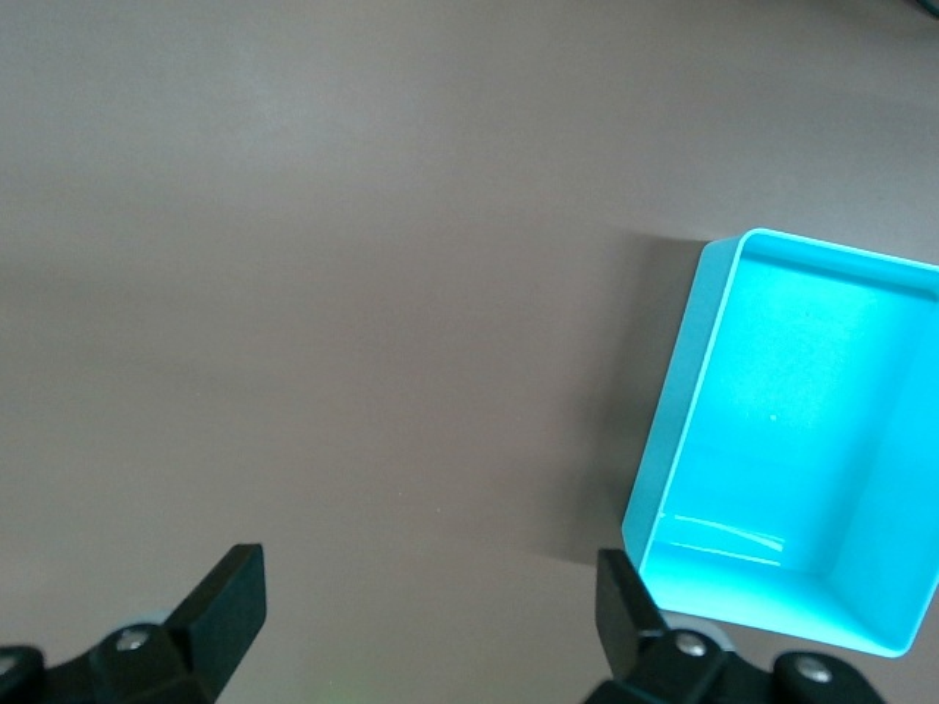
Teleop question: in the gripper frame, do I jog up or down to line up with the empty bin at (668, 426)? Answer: Down.
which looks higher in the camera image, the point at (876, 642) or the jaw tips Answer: The jaw tips.
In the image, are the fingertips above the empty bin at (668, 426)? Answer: No.
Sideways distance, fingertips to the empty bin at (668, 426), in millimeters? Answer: Right 186 millimeters.
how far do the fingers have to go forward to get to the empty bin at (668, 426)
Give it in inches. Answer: About 13.0 inches.
